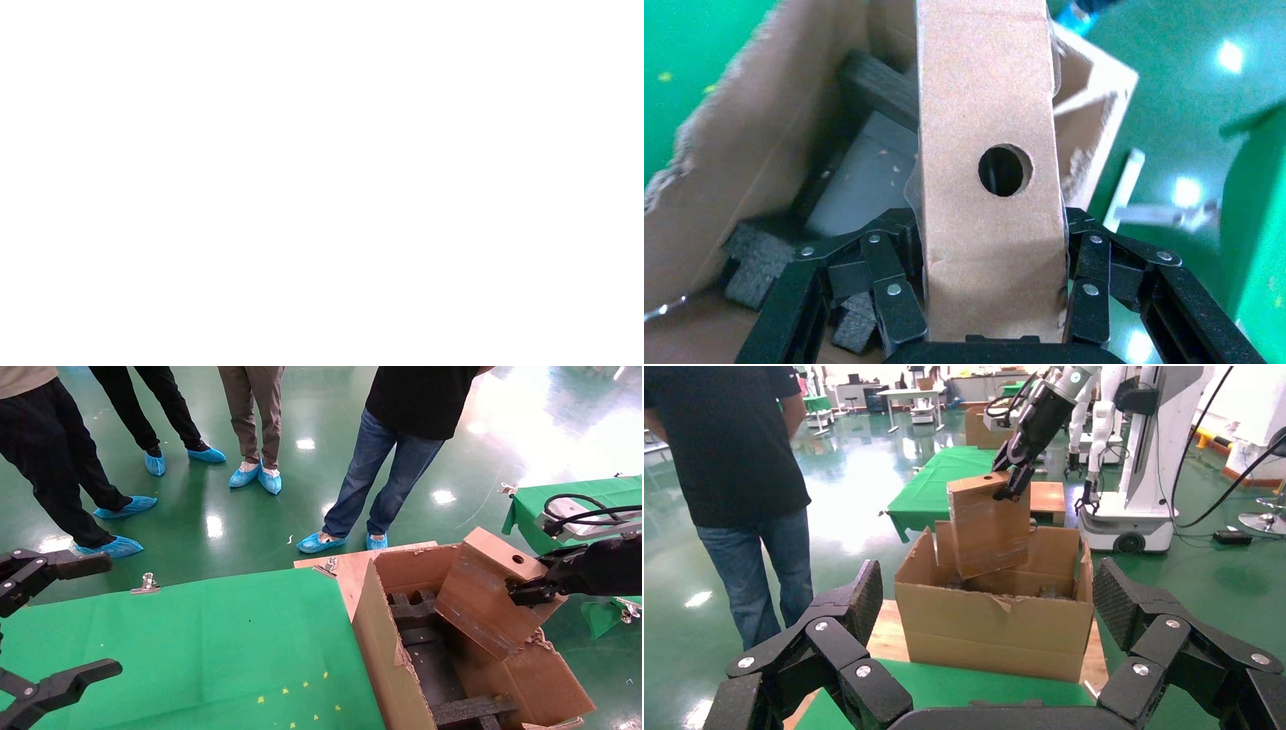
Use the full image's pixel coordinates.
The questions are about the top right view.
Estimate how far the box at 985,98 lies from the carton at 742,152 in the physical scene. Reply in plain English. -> From the carton at 742,152 to the box at 985,98 it is 31.8 cm.
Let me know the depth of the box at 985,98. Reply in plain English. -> The box at 985,98 has a depth from the camera of 11.7 cm.
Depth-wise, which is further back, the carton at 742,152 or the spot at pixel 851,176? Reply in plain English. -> When the carton at 742,152 and the spot at pixel 851,176 are compared by camera distance, the farther is the spot at pixel 851,176.
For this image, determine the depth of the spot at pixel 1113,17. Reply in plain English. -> The spot at pixel 1113,17 is at a depth of 125.3 cm.
